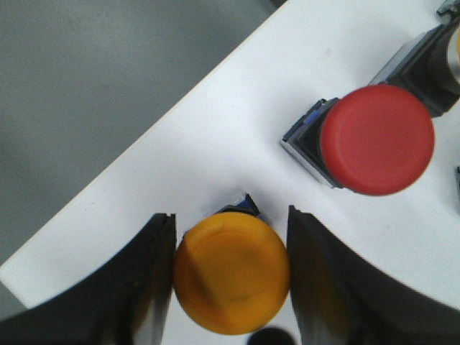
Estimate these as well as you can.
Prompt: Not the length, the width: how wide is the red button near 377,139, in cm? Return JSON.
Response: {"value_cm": 3.8}

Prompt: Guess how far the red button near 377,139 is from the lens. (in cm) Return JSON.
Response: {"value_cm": 12.0}

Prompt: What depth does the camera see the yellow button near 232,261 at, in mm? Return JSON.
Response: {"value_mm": 113}

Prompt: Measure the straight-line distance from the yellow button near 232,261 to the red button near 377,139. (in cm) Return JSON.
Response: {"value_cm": 6.3}

